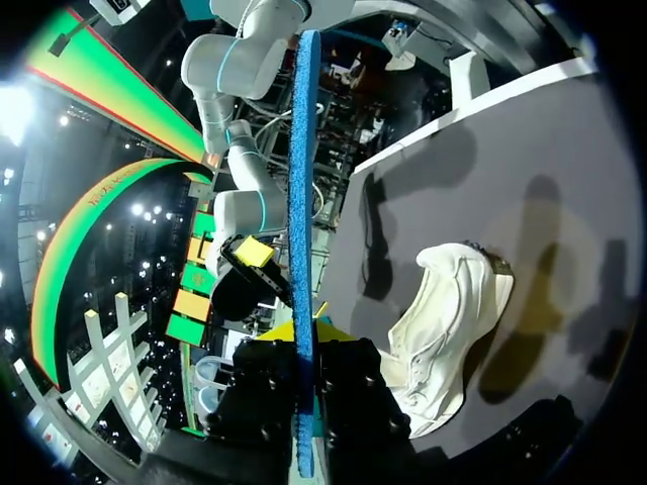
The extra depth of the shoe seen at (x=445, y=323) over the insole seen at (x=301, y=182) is 0.10 m.
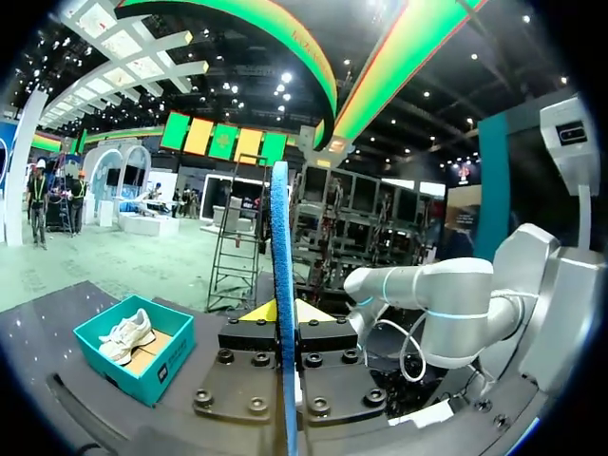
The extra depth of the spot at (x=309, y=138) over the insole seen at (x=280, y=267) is 6.50 m.
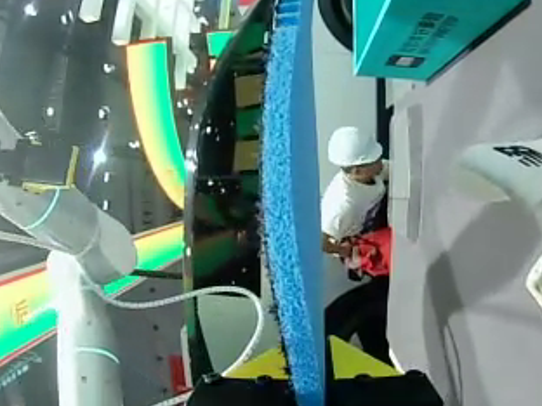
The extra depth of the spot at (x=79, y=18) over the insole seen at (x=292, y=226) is 5.09 m.
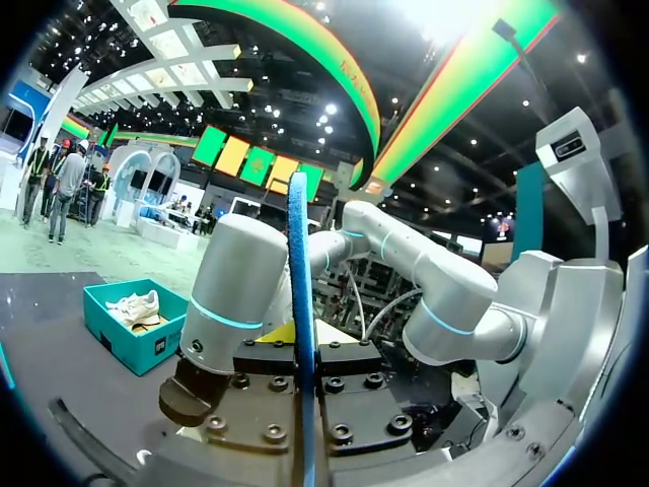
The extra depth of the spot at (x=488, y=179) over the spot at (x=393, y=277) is 2.57 m.
